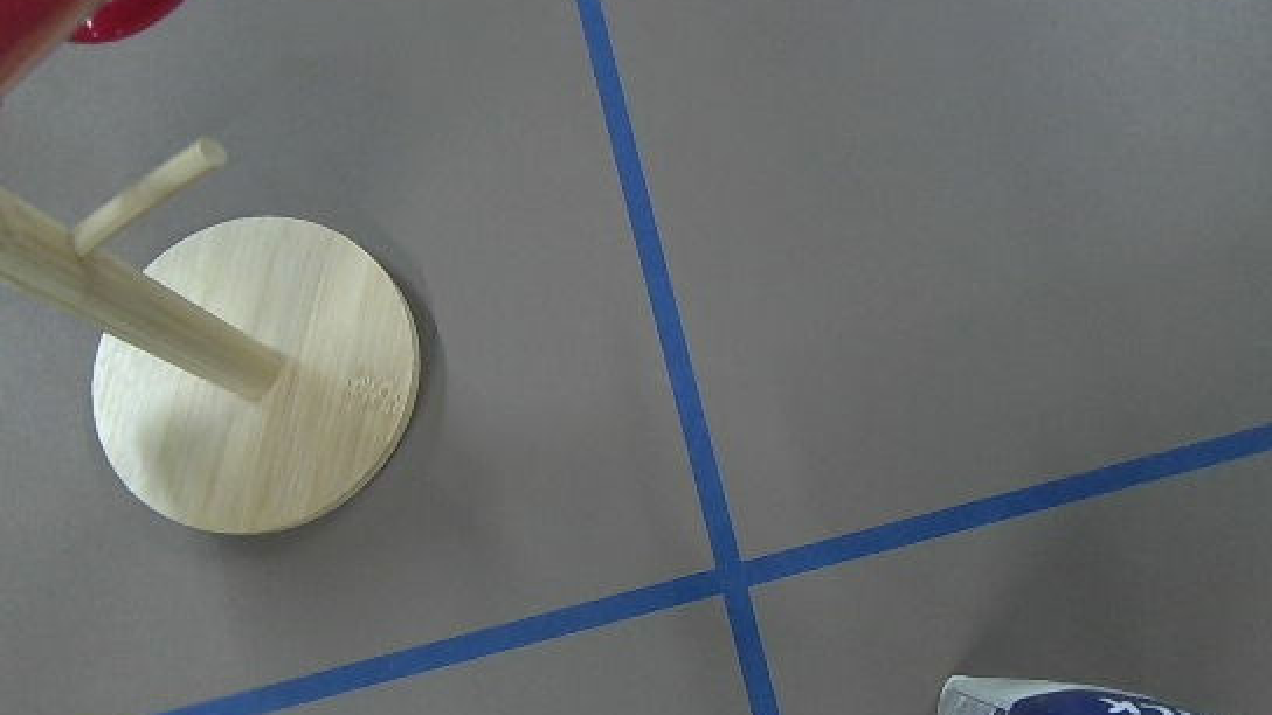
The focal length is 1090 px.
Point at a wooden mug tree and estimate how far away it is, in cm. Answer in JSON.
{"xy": [258, 365], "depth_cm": 41.3}
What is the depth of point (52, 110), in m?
0.465
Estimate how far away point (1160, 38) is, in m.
0.464
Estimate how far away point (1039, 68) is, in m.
0.462
